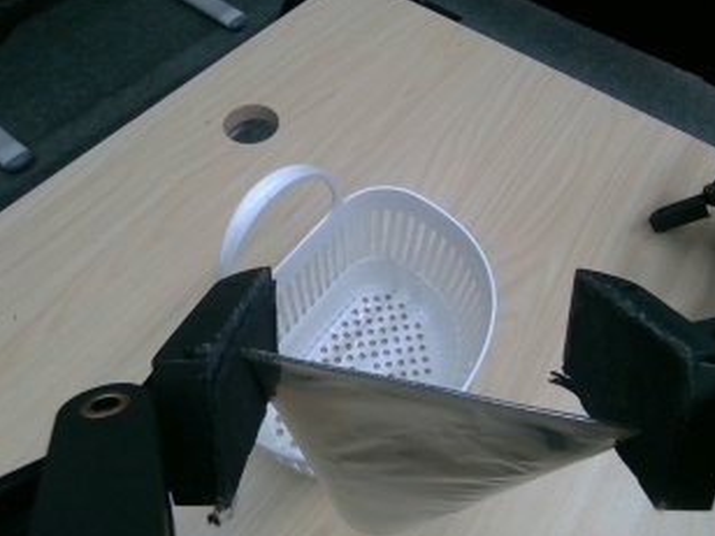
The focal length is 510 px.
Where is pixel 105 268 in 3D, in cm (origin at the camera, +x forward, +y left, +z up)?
(38.0, 18.6, 0.0)

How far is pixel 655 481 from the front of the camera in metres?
0.072

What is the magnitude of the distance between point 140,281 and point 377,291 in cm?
17.3

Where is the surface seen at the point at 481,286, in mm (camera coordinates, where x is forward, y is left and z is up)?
(276, -69, -10)

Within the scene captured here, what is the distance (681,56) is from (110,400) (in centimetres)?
155.0

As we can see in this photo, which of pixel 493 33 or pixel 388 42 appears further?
pixel 493 33

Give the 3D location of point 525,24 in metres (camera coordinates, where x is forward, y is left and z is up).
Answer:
(1.434, -0.488, 0.706)

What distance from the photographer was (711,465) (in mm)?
68

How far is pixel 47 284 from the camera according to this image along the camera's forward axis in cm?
37.3

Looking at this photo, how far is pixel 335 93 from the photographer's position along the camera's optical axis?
1.569ft

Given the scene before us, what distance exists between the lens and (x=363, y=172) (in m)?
0.431

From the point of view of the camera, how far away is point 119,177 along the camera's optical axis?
42.4 centimetres

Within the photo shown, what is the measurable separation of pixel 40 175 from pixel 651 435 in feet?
4.829

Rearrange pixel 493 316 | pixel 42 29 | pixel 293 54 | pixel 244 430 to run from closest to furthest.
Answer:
pixel 244 430, pixel 493 316, pixel 293 54, pixel 42 29

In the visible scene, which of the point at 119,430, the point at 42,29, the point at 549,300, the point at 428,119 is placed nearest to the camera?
the point at 119,430

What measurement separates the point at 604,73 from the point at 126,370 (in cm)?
142.4

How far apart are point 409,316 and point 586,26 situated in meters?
1.331

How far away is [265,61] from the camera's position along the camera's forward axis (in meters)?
0.500

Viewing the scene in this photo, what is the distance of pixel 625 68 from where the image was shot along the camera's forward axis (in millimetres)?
1346

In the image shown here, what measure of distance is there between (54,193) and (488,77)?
15.87 inches

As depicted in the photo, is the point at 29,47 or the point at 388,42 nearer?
the point at 388,42

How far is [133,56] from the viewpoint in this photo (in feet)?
4.856

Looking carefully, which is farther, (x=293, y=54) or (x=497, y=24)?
(x=497, y=24)
